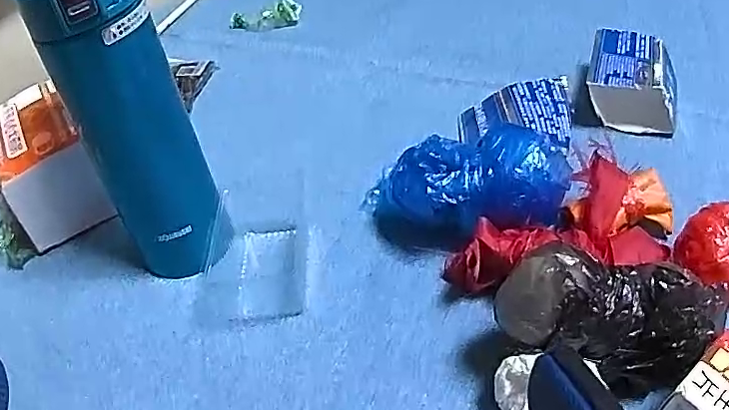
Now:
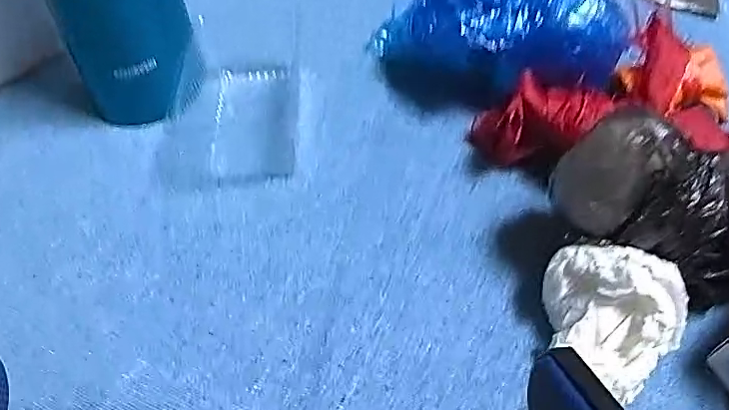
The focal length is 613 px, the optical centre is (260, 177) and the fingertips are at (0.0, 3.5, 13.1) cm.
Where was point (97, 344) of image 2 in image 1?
out of view
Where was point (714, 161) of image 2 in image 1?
[630, 275]
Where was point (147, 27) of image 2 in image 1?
[182, 200]
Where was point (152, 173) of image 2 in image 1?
[191, 317]
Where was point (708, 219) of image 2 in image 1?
[623, 324]
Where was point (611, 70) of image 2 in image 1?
[559, 206]
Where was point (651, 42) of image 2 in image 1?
[593, 177]
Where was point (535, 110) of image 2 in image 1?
[490, 249]
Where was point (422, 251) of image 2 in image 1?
[403, 369]
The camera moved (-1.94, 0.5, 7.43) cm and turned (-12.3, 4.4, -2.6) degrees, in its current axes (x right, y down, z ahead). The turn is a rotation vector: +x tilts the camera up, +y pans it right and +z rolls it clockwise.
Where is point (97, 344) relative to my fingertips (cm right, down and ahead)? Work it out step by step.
In image 1: out of view, so can't triangulate
Estimated depth ≈ 23.6 cm
Right of the camera ≈ -6.6 cm
Down from the camera ≈ 6.8 cm
Offset = (right, down, depth) - fingertips = (-6.6, 6.8, 23.6) - (0.0, 3.5, 13.1) = (-6.6, 3.3, 10.5) cm
Would the fingertips close on that exact spot? no
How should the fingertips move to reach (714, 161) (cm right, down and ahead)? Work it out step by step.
In image 1: (630, 275)
Lens distortion: too large to triangulate
Estimated depth ≈ 17.3 cm
Right of the camera ≈ 16.0 cm
Down from the camera ≈ -0.6 cm
Offset = (right, down, depth) - fingertips = (16.0, -0.6, 17.3) - (0.0, 3.5, 13.1) = (16.0, -4.1, 4.2) cm
Would the fingertips close on that exact spot? no
